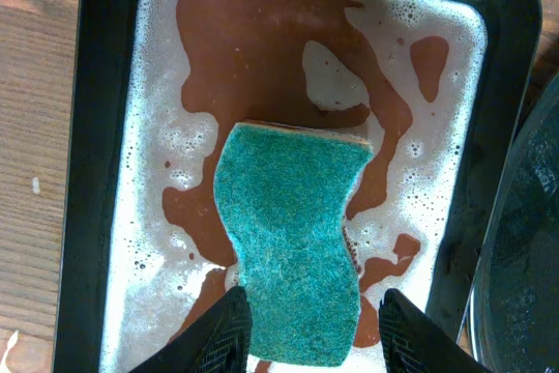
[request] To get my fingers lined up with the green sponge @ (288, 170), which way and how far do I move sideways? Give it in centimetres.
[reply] 1.2 cm to the left
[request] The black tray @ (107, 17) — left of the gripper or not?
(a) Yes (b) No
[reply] (a) Yes
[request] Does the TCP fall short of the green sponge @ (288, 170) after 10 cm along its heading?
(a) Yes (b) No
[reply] (b) No
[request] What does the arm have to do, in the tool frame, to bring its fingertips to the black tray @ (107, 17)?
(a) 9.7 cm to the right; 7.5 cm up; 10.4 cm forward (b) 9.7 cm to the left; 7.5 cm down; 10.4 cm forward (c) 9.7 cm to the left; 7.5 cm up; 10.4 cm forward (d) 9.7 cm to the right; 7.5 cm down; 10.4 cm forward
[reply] (c) 9.7 cm to the left; 7.5 cm up; 10.4 cm forward
